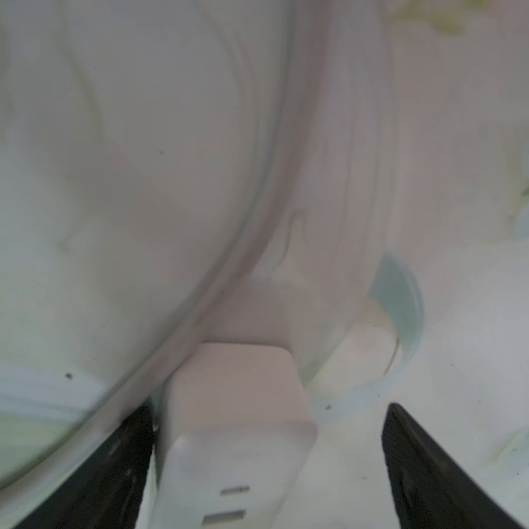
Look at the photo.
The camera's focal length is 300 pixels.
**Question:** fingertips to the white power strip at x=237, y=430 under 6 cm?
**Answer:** yes

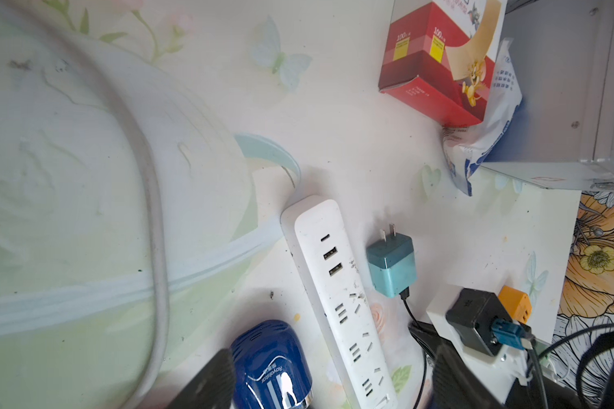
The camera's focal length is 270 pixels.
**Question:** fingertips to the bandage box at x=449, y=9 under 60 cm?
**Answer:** yes

